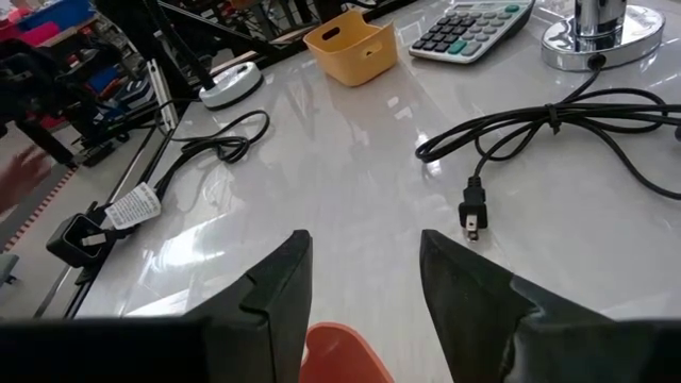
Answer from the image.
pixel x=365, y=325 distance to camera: 23.8 cm
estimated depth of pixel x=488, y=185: 28.3 cm
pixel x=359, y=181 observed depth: 34.8 cm
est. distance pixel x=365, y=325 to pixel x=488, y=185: 14.8 cm
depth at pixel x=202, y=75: 65.1 cm
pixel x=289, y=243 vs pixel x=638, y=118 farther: pixel x=638, y=118
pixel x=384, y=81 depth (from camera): 48.3 cm
